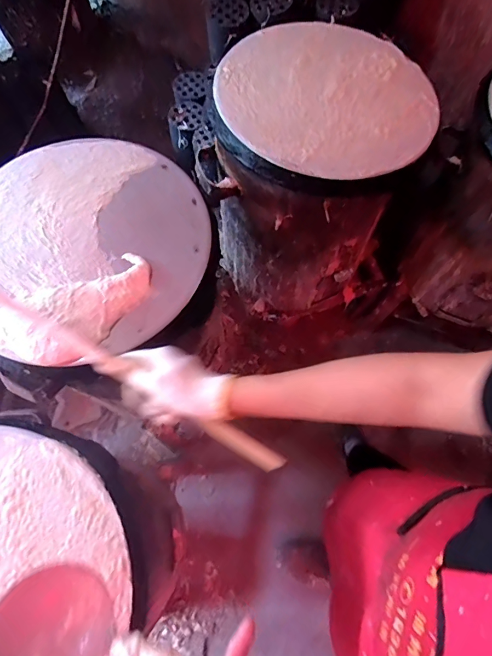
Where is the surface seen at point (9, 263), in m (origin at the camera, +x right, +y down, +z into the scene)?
(-0.334, -0.092, 0.579)

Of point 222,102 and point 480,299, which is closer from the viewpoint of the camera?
point 222,102

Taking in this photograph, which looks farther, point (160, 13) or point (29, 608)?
point (160, 13)

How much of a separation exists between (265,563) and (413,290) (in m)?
0.884

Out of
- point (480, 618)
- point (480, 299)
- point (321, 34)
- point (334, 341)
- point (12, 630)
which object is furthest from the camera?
point (334, 341)

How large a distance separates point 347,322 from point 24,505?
1.145 m

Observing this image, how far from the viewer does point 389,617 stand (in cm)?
41.0

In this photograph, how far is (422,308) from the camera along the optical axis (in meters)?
1.123

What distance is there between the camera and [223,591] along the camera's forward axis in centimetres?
116.6

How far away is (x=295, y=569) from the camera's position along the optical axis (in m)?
1.152

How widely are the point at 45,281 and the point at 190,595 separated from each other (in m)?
1.013

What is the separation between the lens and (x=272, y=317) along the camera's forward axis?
1.116 meters

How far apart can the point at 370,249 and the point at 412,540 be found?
88.9cm

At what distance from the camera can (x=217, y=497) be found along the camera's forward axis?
4.070 ft

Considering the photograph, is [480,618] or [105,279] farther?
[105,279]

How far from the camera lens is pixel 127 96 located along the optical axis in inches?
69.87

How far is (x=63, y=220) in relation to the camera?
0.601 m

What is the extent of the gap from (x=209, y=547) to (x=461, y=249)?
1.047 meters

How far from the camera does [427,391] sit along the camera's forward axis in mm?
367

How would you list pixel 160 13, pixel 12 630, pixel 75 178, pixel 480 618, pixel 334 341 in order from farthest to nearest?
1. pixel 160 13
2. pixel 334 341
3. pixel 75 178
4. pixel 12 630
5. pixel 480 618

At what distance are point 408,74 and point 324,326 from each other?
83.7 centimetres

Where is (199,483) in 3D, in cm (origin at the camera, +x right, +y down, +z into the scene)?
(-14.2, 47.6, 125.7)

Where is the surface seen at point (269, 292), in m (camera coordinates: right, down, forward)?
(0.061, -0.090, 1.045)
